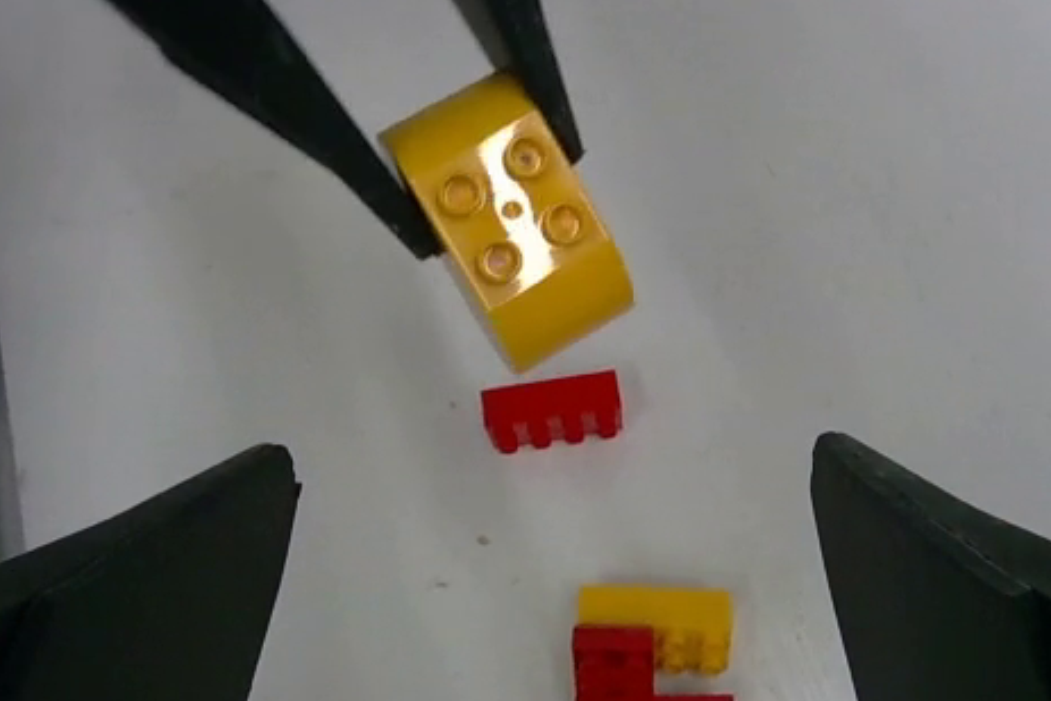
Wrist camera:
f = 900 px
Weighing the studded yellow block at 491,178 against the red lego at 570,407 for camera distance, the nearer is the studded yellow block.
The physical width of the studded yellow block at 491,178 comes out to 32 mm.
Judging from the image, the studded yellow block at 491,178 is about 58 mm long.
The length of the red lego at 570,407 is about 63 mm.
